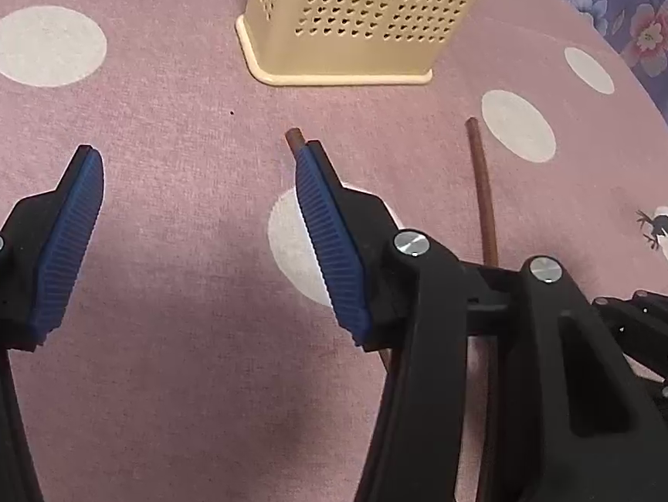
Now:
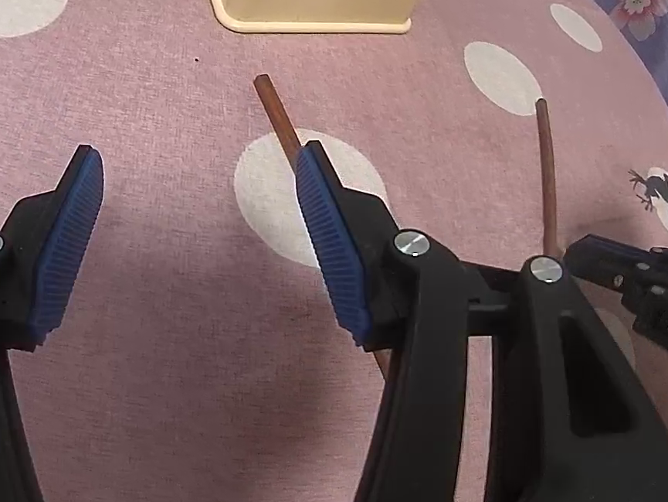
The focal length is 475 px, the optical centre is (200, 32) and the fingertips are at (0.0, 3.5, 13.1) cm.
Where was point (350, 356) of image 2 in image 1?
[367, 386]
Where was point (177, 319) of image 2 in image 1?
[215, 358]
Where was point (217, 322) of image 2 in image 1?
[251, 361]
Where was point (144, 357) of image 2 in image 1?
[185, 392]
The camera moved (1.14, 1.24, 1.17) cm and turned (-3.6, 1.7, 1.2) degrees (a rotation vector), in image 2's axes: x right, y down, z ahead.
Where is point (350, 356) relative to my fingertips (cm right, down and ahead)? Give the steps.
In image 1: (367, 386)
Lens distortion: too large to triangulate
Depth by eye ≈ 13.7 cm
Right of the camera ≈ 5.5 cm
Down from the camera ≈ 11.8 cm
From the fingertips = (right, down, depth) - fingertips = (5.5, 11.8, 13.7) - (0.0, 3.5, 13.1) = (5.5, 8.3, 0.6) cm
Would the fingertips close on that exact spot? no
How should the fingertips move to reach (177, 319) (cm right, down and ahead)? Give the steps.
In image 1: (215, 358)
Lens distortion: too large to triangulate
Depth by eye ≈ 14.2 cm
Right of the camera ≈ -0.8 cm
Down from the camera ≈ 9.9 cm
From the fingertips = (right, down, depth) - fingertips = (-0.8, 9.9, 14.2) - (0.0, 3.5, 13.1) = (-0.8, 6.4, 1.1) cm
Would the fingertips close on that exact spot? no
